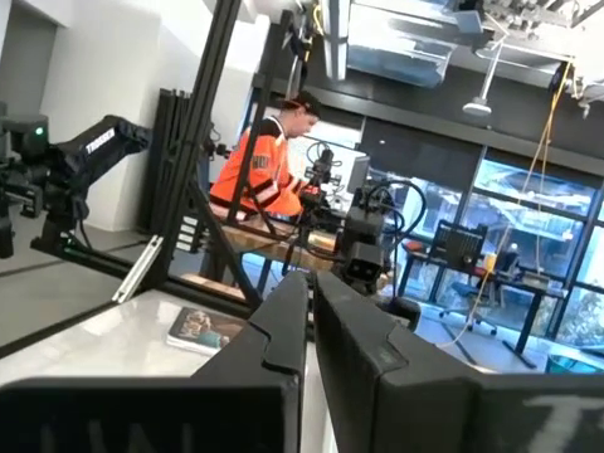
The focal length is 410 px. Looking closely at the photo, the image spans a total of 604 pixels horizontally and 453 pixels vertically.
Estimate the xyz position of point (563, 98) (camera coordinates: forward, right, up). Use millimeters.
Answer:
(4305, 2649, 1299)

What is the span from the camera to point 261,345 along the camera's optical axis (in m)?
0.07

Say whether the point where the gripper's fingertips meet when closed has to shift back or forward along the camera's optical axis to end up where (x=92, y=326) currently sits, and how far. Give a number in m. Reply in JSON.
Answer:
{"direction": "forward", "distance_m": 0.461}

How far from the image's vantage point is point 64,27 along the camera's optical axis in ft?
12.68

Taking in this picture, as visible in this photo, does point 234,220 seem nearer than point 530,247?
Yes

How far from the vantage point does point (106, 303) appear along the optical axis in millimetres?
663

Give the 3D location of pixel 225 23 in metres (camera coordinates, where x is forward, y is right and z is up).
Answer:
(0.777, -0.147, 0.390)

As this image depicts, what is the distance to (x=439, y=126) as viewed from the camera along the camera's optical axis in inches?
175.47

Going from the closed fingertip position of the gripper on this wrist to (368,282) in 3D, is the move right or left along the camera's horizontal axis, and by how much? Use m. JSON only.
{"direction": "right", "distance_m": 0.088}

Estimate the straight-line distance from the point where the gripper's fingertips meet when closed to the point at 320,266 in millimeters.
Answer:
1681

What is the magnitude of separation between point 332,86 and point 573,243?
3005mm

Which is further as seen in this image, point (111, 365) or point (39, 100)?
point (39, 100)

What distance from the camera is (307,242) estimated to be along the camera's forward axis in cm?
198.9

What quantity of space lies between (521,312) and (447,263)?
3.500 feet

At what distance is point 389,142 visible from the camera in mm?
4530

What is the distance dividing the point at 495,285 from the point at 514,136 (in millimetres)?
1557

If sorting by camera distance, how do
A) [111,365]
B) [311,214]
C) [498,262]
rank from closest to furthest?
[111,365]
[311,214]
[498,262]

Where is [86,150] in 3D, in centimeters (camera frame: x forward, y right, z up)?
(78.7, -42.8, 15.1)

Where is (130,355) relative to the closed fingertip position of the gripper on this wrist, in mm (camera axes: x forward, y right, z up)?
(417, -230, -151)

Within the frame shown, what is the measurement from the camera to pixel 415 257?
13.849ft

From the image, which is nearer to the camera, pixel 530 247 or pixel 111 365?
pixel 111 365

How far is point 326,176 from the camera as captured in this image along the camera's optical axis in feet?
6.08

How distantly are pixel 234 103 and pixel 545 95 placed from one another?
124.73 inches

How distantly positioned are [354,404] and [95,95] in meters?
4.54

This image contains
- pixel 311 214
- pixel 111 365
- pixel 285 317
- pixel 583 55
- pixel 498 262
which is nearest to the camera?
pixel 285 317

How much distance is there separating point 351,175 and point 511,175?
283.0cm

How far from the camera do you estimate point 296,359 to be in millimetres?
64
